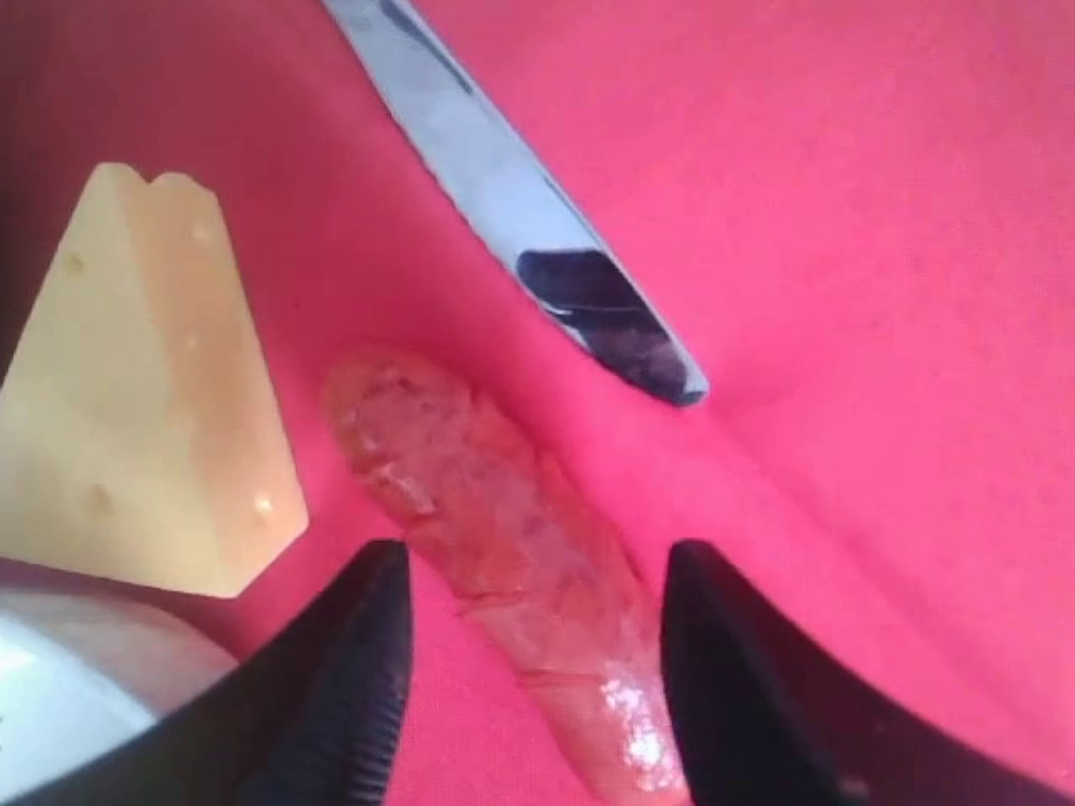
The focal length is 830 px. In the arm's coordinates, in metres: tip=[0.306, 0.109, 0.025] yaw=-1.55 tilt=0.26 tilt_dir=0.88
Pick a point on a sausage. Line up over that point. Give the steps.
Sausage: pixel (487, 504)
Spot straight below the gripper: (545, 554)
Offset right in the image ≈ -0.010 m
Offset up in the image ≈ 0.007 m
Image right, in the arm's axes = (cos(yaw), sin(yaw)) = (cos(-1.55), sin(-1.55)) = (0.021, -1.000)
Image up, in the arm's axes = (-sin(yaw), cos(yaw)) = (1.000, 0.021)
Move = offset right · image right + offset up · image up = -0.010 · (0.021, -1.000) + 0.007 · (1.000, 0.021) = (0.007, 0.010) m
Goal = tip + move = (0.306, 0.109) + (0.007, 0.010) = (0.313, 0.119) m
Distance to move = √(0.007² + 0.010²) = 0.012 m
Already lined up (within 0.02 m)? 0.012 < 0.02, so yes
